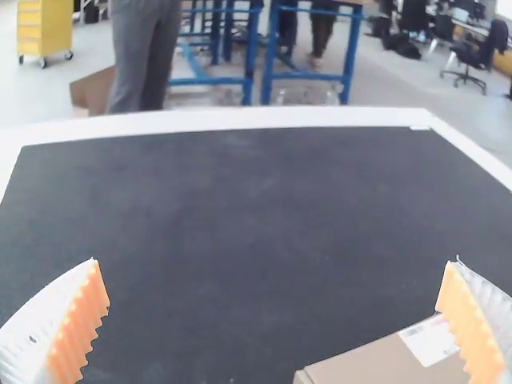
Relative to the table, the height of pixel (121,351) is 0 cm.
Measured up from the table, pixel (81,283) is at 28 cm.
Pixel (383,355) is 9 cm above the table.
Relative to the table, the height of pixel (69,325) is 28 cm.
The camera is 36 cm above the table.
